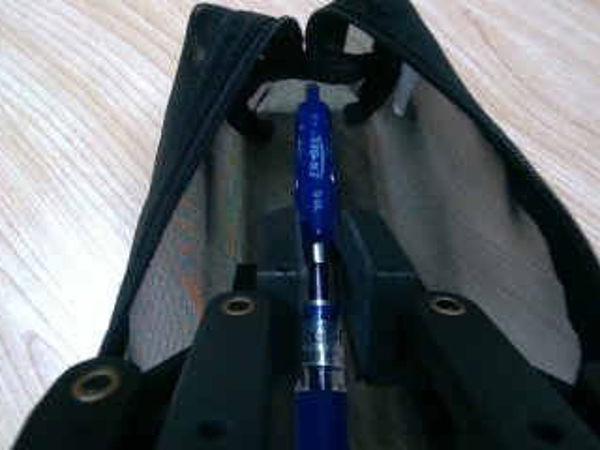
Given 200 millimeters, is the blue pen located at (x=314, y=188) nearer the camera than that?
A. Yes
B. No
A. Yes
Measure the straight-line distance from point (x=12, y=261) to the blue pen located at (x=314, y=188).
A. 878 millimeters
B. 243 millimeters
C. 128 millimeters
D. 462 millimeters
C. 128 millimeters
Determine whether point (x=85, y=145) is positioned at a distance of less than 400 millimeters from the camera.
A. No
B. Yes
B. Yes
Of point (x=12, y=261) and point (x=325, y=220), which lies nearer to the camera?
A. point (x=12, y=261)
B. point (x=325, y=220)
B. point (x=325, y=220)
